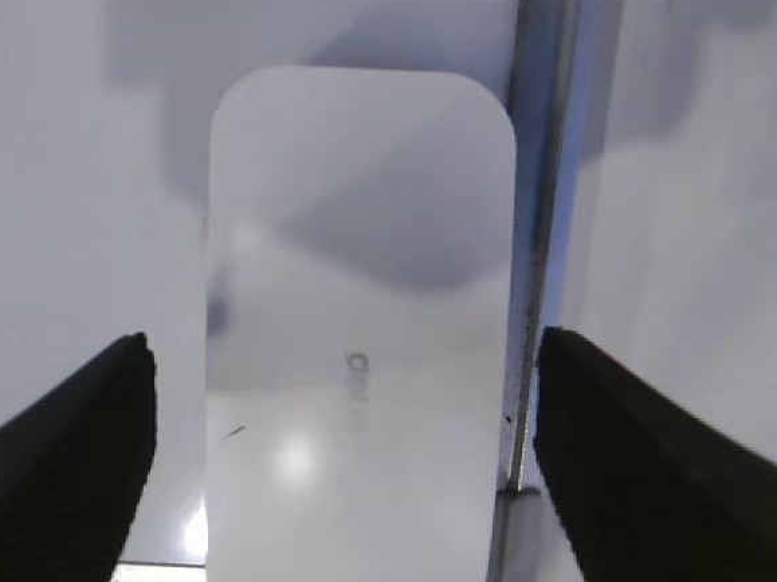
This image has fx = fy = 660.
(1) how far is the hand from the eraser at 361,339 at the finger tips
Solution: 16 mm
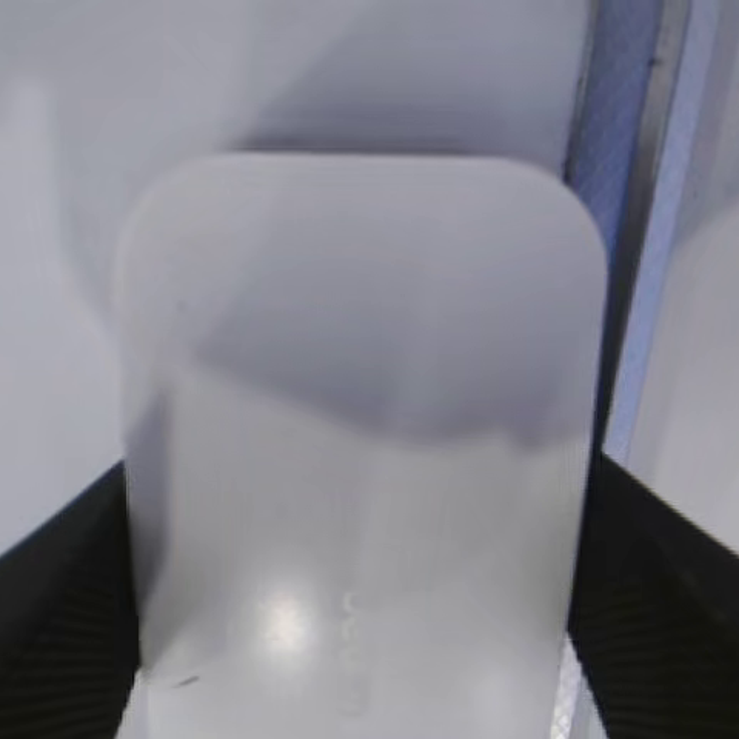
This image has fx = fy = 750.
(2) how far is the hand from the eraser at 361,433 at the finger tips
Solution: 29 mm
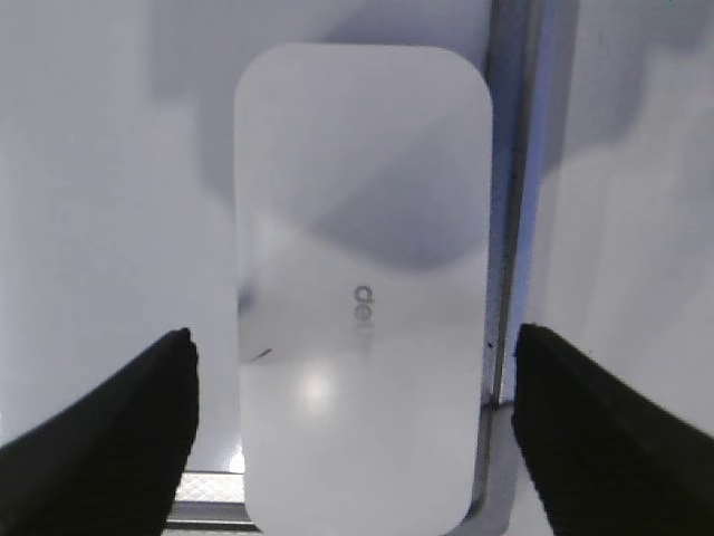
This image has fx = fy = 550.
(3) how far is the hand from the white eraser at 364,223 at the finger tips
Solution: 34 mm
